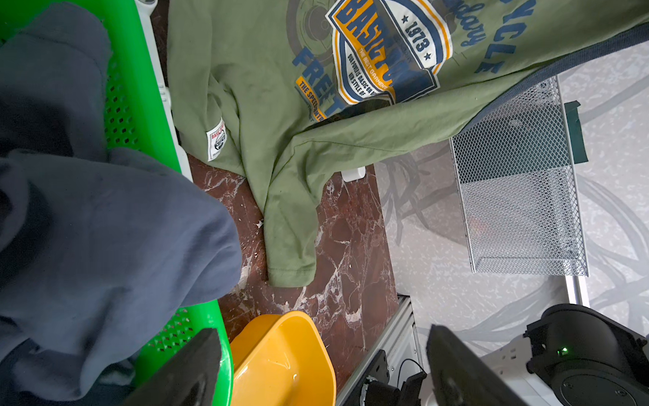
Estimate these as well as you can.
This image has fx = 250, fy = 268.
Question: What is the depth value of the small white label at [216, 139]?
A. 28.1 centimeters B. 7.0 centimeters C. 14.0 centimeters D. 3.5 centimeters
Answer: A. 28.1 centimeters

Question: Tell me if point [183, 120] is farther away than point [549, 330].
A. No B. Yes
Answer: A. No

Question: Estimate the distance that separates point [591, 232] and the small white label at [216, 139].
A. 45.6 centimeters B. 29.2 centimeters C. 71.4 centimeters D. 111.6 centimeters
Answer: C. 71.4 centimeters

Question: Check whether the distance from the camera to point [123, 63] is below 40 centimeters.
A. No B. Yes
Answer: B. Yes

Question: Which one is deeper in the image, point [591, 232] or point [351, 129]?
A. point [351, 129] B. point [591, 232]
Answer: B. point [591, 232]

Question: Distance of point [592, 227] from the lens?
A. 50.7 centimeters B. 175.1 centimeters C. 94.2 centimeters
Answer: A. 50.7 centimeters

Question: Does point [431, 249] fall at a range of less than 31 centimeters from the camera?
A. No B. Yes
Answer: A. No

